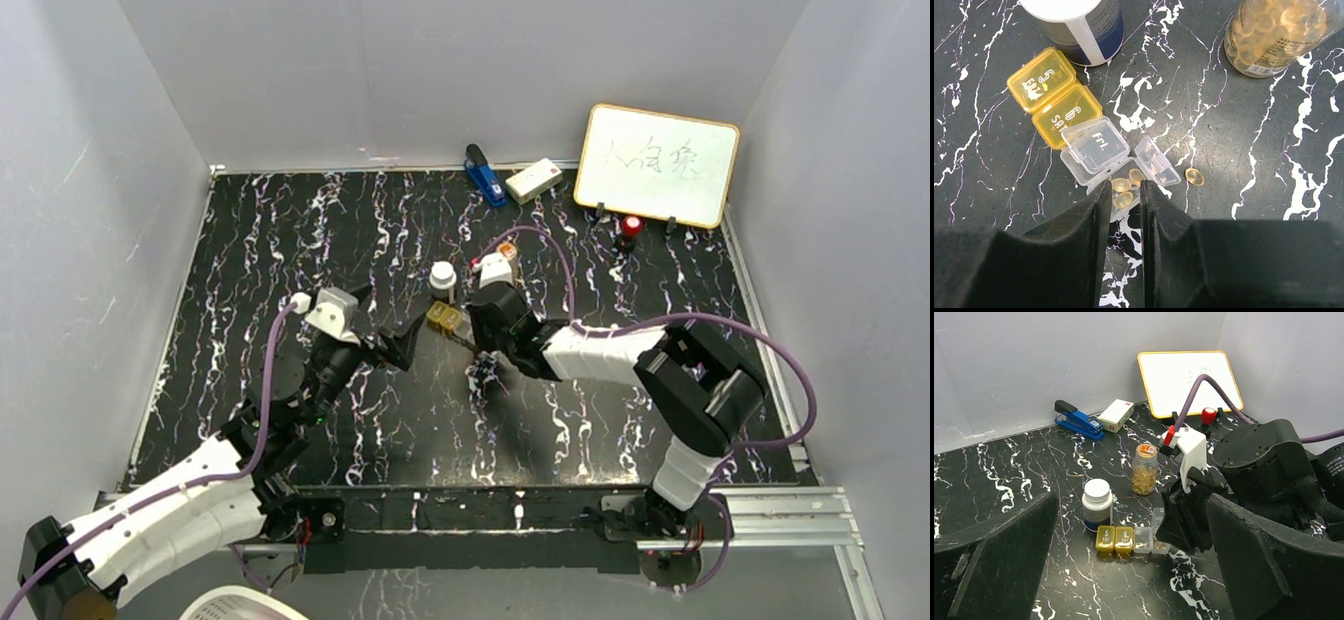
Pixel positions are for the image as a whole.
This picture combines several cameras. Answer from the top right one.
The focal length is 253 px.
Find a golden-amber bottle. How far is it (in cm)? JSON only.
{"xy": [1276, 32], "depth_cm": 12.4}
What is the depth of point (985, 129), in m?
0.19
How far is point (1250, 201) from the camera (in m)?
0.17
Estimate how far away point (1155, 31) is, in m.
0.18
